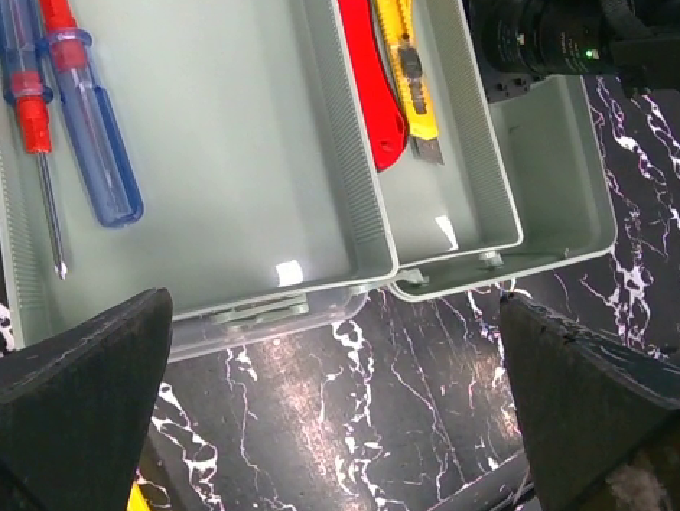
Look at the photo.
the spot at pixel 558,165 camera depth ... 50.6 centimetres
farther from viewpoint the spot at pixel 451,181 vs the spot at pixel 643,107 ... the spot at pixel 643,107
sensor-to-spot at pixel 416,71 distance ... 39.3 centimetres
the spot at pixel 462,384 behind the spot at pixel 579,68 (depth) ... 18.1 centimetres
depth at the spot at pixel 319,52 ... 29.7 centimetres
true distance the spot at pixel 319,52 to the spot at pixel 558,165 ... 29.6 centimetres
